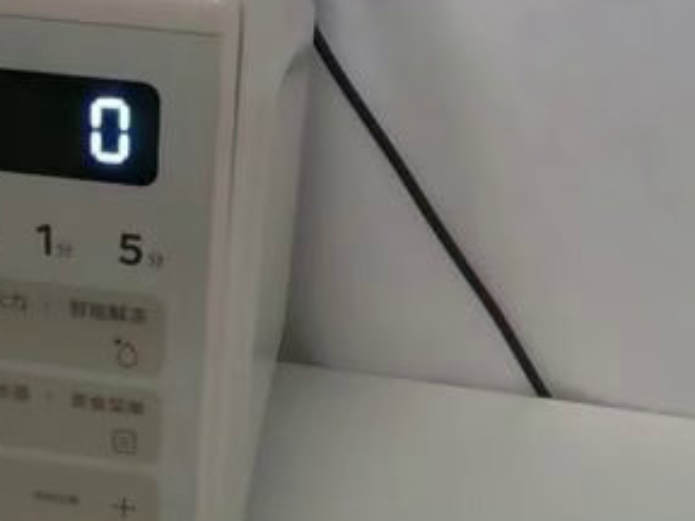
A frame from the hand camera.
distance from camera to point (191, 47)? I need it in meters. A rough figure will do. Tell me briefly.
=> The distance between the lens and point (191, 47) is 0.21 meters.
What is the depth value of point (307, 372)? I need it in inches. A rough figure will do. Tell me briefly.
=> The depth of point (307, 372) is 23 inches.
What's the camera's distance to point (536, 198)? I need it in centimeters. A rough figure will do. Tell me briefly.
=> The distance between the lens and point (536, 198) is 53 centimeters.
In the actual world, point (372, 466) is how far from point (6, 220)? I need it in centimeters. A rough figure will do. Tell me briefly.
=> The actual distance between point (372, 466) and point (6, 220) is close to 31 centimeters.
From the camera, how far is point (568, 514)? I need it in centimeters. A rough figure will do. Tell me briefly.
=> The camera is separated from point (568, 514) by 48 centimeters.
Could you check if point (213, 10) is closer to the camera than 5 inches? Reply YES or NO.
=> NO
